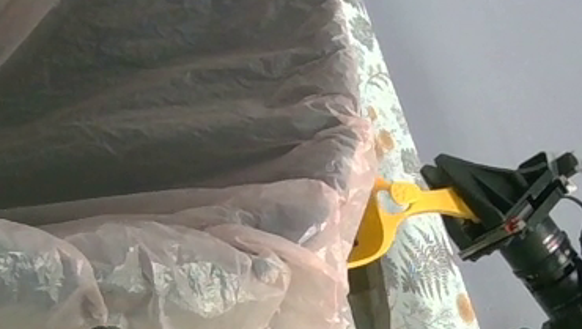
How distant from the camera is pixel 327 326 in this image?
0.596 ft

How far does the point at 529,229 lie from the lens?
58.2 cm

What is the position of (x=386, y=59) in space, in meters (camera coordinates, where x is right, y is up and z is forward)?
(0.147, 0.158, 1.056)

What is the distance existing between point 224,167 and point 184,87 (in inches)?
1.83

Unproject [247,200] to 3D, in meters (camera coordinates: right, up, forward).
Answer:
(-0.012, -0.011, 0.201)

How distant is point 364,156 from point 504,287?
740mm

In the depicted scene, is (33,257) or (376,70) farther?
(376,70)

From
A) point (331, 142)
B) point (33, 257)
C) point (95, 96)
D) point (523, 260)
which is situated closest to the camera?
point (33, 257)

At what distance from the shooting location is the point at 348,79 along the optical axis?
260 mm

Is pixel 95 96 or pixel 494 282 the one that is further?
pixel 494 282

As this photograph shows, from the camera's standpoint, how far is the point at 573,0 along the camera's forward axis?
34.80 inches

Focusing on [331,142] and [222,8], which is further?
[222,8]

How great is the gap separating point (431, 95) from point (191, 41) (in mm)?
751

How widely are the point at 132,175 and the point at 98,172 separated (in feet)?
0.056

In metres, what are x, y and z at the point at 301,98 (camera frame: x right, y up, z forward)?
(0.004, 0.024, 0.258)

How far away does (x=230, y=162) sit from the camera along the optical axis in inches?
10.17

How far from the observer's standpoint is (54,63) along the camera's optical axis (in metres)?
0.324

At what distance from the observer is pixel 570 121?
2.866 feet

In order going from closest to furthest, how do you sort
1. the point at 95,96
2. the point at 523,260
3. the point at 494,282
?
the point at 95,96 → the point at 523,260 → the point at 494,282

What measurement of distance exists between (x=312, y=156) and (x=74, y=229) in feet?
0.330

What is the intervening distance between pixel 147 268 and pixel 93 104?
0.561 ft

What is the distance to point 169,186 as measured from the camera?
10.74 inches

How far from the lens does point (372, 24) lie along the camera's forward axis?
997mm
